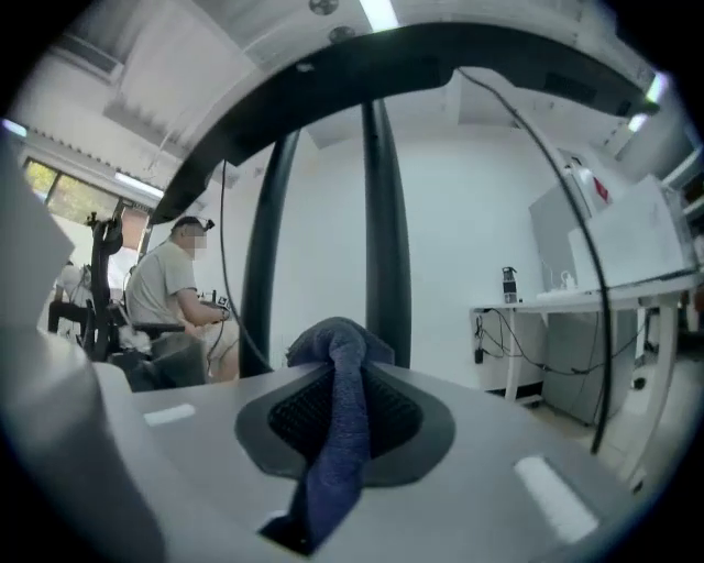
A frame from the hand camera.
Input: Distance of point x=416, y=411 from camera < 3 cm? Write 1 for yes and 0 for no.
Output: 0
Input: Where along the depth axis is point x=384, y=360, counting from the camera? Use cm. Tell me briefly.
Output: It's 10.7 cm away.
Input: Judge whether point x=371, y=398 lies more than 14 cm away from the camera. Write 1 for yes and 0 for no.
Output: 0
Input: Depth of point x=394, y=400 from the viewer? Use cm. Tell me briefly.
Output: 6.6 cm from the camera.
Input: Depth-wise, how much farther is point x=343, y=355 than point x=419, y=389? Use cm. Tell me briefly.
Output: 3.1 cm more distance.
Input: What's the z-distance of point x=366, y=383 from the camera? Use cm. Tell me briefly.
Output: Roughly 8.8 cm.
